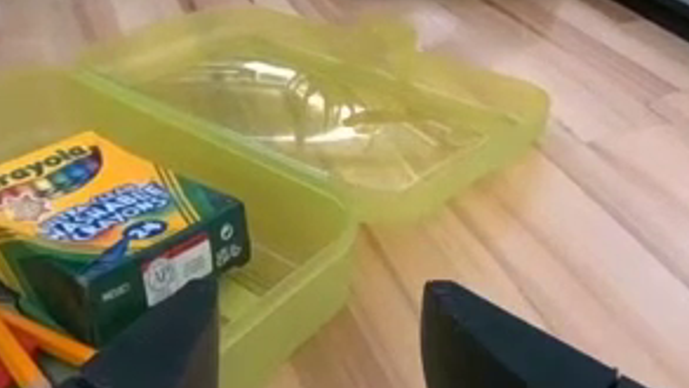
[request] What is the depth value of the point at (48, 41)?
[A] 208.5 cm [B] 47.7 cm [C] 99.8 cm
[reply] [B] 47.7 cm
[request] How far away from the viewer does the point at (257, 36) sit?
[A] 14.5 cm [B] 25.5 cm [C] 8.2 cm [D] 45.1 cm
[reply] [D] 45.1 cm
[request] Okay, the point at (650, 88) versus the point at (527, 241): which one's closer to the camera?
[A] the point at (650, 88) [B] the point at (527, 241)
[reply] [B] the point at (527, 241)
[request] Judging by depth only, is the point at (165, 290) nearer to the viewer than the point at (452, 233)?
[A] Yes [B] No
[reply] [A] Yes
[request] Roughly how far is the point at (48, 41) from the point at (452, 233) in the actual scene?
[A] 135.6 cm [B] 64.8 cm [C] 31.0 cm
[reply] [C] 31.0 cm
